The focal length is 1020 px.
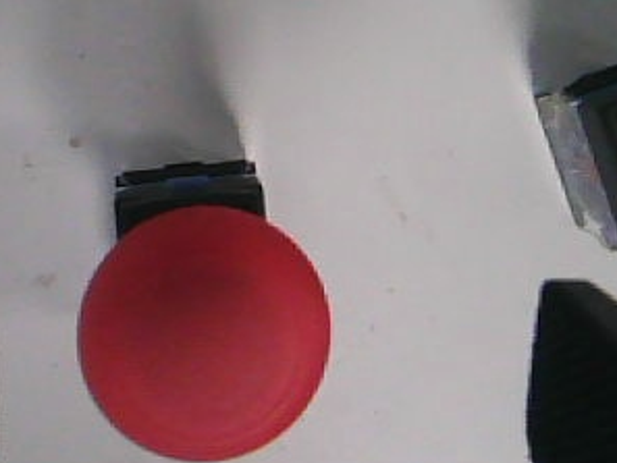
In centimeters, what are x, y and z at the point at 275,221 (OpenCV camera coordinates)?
(-0.8, -0.2, 23.3)

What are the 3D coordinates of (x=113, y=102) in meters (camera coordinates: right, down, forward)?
(-0.043, -0.028, 0.224)

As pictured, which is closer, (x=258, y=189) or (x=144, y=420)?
(x=144, y=420)

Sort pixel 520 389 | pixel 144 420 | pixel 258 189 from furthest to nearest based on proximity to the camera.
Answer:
pixel 520 389 → pixel 258 189 → pixel 144 420

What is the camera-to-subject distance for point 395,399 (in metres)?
0.244

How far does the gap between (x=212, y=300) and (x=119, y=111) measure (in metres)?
0.079

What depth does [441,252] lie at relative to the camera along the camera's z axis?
9.42 inches

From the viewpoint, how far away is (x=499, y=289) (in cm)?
24.3

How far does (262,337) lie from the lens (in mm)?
162

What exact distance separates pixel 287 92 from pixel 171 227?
0.077 m

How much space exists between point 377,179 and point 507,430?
2.63 inches

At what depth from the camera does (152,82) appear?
22.4 centimetres

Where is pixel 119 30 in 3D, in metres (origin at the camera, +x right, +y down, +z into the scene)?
(-0.042, -0.044, 0.221)

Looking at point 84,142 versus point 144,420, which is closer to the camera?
point 144,420

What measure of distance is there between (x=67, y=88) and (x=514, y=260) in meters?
0.110

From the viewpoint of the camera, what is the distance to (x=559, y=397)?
11.2cm

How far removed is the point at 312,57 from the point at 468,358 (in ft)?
0.259

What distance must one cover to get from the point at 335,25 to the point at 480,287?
70 mm

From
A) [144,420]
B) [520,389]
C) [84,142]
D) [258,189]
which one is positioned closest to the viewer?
[144,420]

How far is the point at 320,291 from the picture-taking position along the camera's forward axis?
0.166 m

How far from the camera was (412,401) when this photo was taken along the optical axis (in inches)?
9.63

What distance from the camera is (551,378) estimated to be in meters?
0.114
